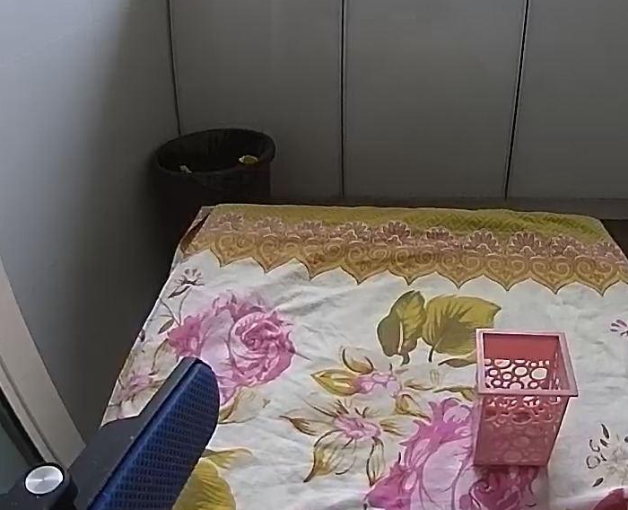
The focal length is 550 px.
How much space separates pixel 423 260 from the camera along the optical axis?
70.9 cm

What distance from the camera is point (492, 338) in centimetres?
45.1

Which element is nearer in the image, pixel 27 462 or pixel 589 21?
pixel 27 462

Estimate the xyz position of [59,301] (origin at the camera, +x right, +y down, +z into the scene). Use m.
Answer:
(-0.394, 0.075, 0.784)

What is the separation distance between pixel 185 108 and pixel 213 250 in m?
0.64

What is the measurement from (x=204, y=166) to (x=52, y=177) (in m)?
0.50

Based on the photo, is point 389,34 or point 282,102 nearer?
point 389,34

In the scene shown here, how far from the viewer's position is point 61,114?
0.77m

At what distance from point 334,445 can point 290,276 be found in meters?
0.26

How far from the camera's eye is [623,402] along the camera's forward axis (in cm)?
47.9

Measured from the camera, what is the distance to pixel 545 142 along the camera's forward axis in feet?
4.01

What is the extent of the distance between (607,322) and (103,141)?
0.84 m

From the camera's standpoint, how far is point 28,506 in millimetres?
73

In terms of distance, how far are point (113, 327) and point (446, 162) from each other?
82.9cm

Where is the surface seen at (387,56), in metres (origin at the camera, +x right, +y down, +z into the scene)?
(0.149, -0.433, 1.151)

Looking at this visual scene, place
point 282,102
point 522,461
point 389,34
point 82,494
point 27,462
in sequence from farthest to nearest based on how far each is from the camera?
1. point 282,102
2. point 389,34
3. point 27,462
4. point 522,461
5. point 82,494

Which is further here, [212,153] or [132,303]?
[212,153]

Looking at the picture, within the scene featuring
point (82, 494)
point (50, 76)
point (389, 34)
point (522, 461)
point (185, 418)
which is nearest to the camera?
point (82, 494)

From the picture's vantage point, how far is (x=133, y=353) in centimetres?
59.4

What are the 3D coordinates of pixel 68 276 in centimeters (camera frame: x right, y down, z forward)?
(-39.1, 3.8, 81.4)

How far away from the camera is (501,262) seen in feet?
2.29

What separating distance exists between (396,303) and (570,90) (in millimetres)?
823

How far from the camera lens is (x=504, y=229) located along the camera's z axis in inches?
29.71
